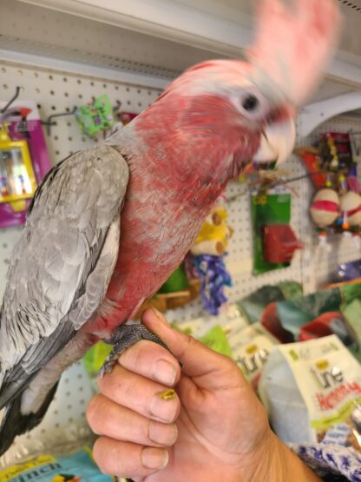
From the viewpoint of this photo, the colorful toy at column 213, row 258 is 75 cm away.
